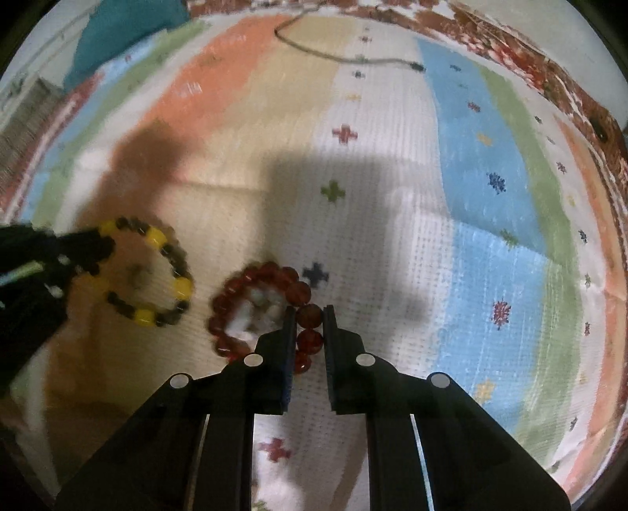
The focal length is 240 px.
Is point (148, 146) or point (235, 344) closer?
point (235, 344)

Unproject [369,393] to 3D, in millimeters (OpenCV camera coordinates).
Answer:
(18, 43, 66)

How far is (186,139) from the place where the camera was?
0.176 m

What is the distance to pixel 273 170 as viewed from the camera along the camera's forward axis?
0.164 meters

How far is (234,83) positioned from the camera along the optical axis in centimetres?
20.0

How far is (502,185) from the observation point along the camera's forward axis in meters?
0.164

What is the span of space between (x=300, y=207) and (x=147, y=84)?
12.29 inches

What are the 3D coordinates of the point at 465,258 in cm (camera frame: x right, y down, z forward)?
(10.4, 0.0, 14.2)

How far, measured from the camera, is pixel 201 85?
0.661ft

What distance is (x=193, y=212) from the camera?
156 mm

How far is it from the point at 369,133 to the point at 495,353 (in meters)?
0.196

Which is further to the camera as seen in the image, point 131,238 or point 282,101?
point 282,101

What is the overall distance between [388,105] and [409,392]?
0.228 m

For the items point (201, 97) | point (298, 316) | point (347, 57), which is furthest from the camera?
point (347, 57)

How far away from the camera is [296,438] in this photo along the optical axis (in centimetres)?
11.3

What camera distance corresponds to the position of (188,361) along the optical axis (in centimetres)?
12.7

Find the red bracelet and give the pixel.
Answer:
[255, 311]

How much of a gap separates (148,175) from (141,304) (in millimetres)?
110
